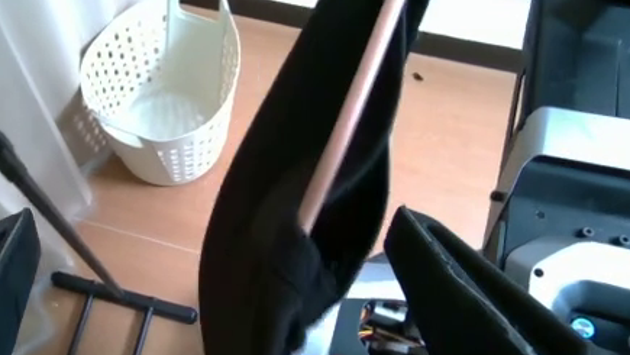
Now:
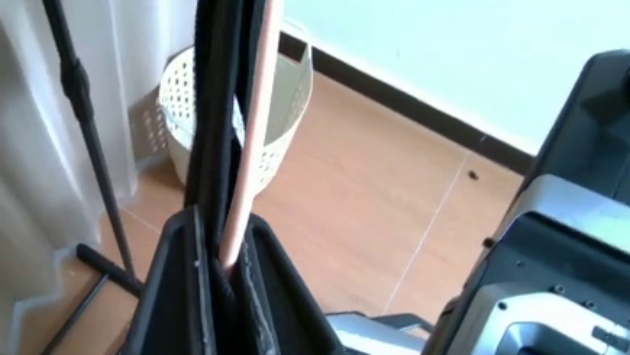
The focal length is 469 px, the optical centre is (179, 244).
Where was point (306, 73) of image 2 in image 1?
[227, 24]
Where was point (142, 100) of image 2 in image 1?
[68, 106]
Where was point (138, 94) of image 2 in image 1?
[61, 102]
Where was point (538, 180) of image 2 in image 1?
[534, 116]
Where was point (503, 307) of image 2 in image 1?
[540, 274]
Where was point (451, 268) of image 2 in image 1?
[425, 179]
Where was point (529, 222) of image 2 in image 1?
[538, 166]
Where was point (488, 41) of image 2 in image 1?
out of view
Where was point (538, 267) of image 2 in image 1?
[558, 212]
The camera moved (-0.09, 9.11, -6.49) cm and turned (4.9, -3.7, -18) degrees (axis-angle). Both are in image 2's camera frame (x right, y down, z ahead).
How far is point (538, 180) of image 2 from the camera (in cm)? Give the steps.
In image 1: (534, 116)
Lens distortion: small
Without the rotation = (534, 116) rotated by (-4.9, 3.7, 18) degrees = (597, 277)
Disparity in y = 277 - 180 = 97 px
Pixels from centre = 277 - 244 = 33 px
Depth = (focal length * move down - pixels from centre * move ahead) / disparity = (469 * 9.11 - 33 * (-6.49)) / 97 = (4272.59 - (-214.17)) / 97 = 4486.76 / 97 = 46.3 cm
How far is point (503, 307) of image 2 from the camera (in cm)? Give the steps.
In image 1: (540, 274)
Lens distortion: small
Without the rotation = (540, 274) rotated by (-4.9, 3.7, 18) degrees = (562, 441)
Disparity in y = 441 - 307 = 134 px
Pixels from centre = 441 - 244 = 197 px
Depth = (focal length * move down - pixels from centre * move ahead) / disparity = (469 * 9.11 - 197 * (-6.49)) / 134 = (4272.59 - (-1278.53)) / 134 = 5551.12 / 134 = 41.4 cm
